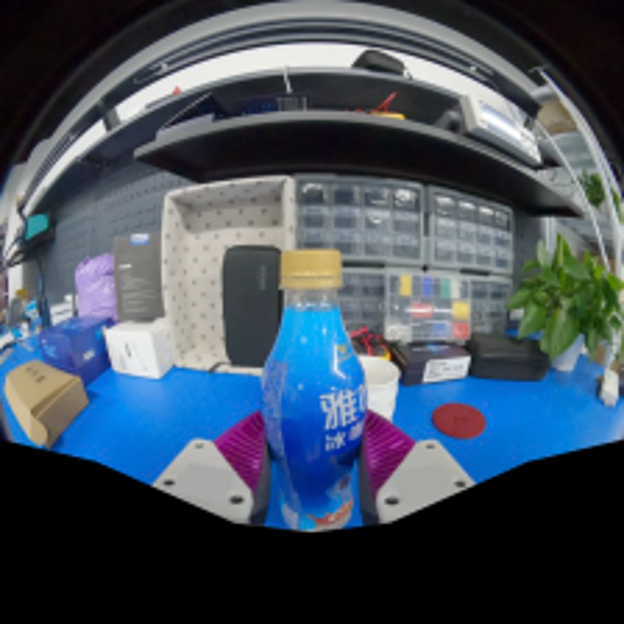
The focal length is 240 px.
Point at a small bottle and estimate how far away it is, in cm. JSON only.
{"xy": [313, 377], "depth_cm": 9.2}
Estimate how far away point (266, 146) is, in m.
0.397
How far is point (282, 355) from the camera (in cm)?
9.9
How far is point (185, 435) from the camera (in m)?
0.252
